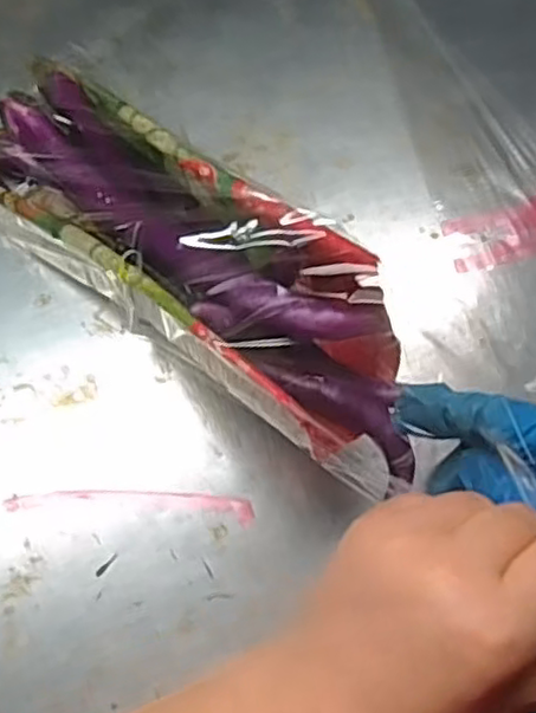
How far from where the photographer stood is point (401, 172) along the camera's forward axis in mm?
585

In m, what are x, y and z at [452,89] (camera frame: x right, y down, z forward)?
(0.145, -0.210, 0.605)

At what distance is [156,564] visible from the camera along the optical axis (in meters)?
0.497

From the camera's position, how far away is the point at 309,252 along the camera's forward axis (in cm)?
40.9

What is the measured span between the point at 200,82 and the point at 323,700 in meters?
0.491

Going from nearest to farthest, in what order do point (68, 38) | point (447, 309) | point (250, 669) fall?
point (250, 669) < point (447, 309) < point (68, 38)

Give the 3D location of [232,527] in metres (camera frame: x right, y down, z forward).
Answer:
(-0.024, 0.115, 0.509)

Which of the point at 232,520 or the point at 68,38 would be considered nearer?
the point at 232,520

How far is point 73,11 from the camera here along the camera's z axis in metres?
0.625

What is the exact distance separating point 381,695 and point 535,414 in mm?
135

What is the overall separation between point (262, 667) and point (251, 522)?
262 millimetres

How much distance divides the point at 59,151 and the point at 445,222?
11.10 inches

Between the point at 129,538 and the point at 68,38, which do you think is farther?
the point at 68,38

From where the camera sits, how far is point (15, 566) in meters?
0.495

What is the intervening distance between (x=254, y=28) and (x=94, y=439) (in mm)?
352

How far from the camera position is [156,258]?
0.436 metres

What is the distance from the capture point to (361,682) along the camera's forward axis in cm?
23.1

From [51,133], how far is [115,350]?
0.510 ft

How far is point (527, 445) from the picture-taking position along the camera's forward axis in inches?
12.13

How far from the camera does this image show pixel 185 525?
0.507m

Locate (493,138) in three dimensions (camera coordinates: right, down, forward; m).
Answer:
(0.175, -0.168, 0.595)

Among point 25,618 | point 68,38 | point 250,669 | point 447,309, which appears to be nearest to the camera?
point 250,669

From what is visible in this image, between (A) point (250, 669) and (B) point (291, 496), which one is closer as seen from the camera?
(A) point (250, 669)
